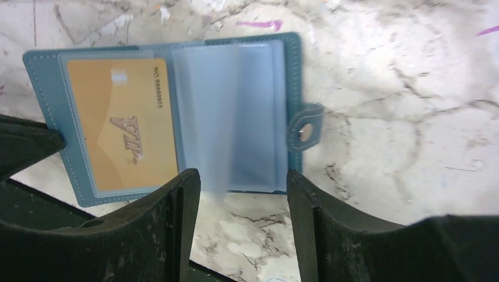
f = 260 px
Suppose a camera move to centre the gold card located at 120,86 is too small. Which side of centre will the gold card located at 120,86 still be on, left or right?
left

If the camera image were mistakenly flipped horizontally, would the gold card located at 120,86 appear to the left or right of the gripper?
right

